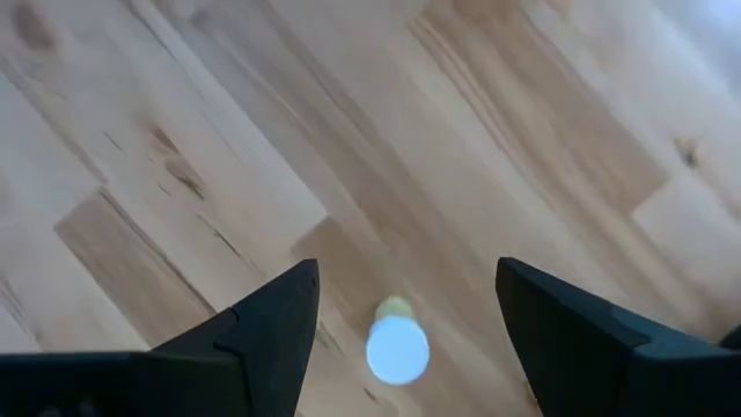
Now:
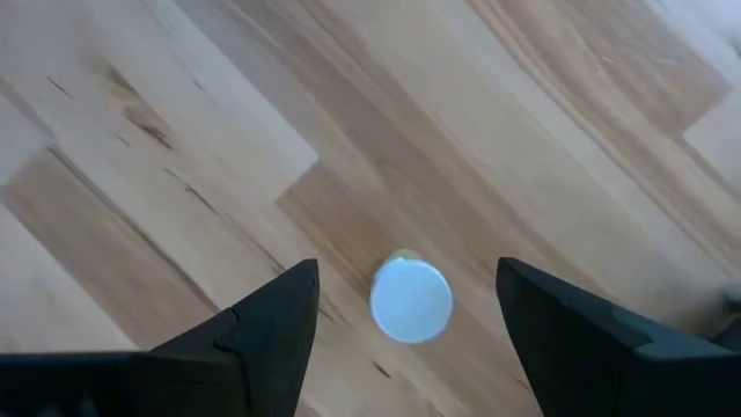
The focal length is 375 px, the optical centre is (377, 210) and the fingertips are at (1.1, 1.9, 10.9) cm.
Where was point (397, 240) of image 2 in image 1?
[389, 288]
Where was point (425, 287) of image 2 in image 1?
[408, 342]
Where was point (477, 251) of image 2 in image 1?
[455, 302]
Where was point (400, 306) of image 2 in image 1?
[389, 355]
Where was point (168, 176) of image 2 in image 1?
[199, 222]
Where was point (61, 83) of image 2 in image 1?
[115, 138]
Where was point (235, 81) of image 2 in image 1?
[260, 144]
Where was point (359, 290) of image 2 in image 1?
[356, 329]
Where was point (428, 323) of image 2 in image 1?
[410, 368]
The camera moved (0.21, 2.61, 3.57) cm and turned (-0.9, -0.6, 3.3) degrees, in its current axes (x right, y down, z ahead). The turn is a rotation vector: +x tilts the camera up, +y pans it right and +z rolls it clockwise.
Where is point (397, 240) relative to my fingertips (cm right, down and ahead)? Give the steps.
In image 1: (389, 288)
Lens distortion: small
Without the rotation = (389, 288) rotated by (0.9, 0.6, -3.3) degrees = (397, 281)
Disparity in y = 281 - 240 = 41 px
Pixels from centre = 281 - 210 = 71 px
Depth = (focal length × move down - pixels from centre × move ahead) / disparity = (375 × 2.61 - 71 × 3.57) / 41 = (978.75 - 253.47) / 41 = 725.28 / 41 = 17.7 cm
Right of the camera = (x - centre x) × depth / focal length = (397 - 377) × 17.7 / 375 = 0.9 cm
Down from the camera = (y - centre y) × depth / focal length = (240 - 210) × 17.7 / 375 = 1.4 cm
Offset = (right, down, depth) - fingertips = (0.9, 1.4, 17.7) - (1.1, 1.9, 10.9) = (-0.2, -0.5, 6.8) cm
Between the fingers? no
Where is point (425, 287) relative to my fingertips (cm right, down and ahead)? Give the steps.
In image 1: (408, 342)
Lens distortion: small
Without the rotation = (408, 342) rotated by (0.9, 0.6, -3.3) degrees = (419, 333)
Disparity in y = 333 - 287 = 46 px
Pixels from centre = 333 - 210 = 123 px
Depth = (focal length × move down - pixels from centre × move ahead) / disparity = (375 × 2.61 - 123 × 3.57) / 46 = (978.75 - 439.11) / 46 = 539.64 / 46 = 11.7 cm
Right of the camera = (x - centre x) × depth / focal length = (425 - 377) × 11.7 / 375 = 1.5 cm
Down from the camera = (y - centre y) × depth / focal length = (287 - 210) × 11.7 / 375 = 2.4 cm
Offset = (right, down, depth) - fingertips = (1.5, 2.4, 11.7) - (1.1, 1.9, 10.9) = (0.4, 0.5, 0.8) cm
Between the fingers? maybe
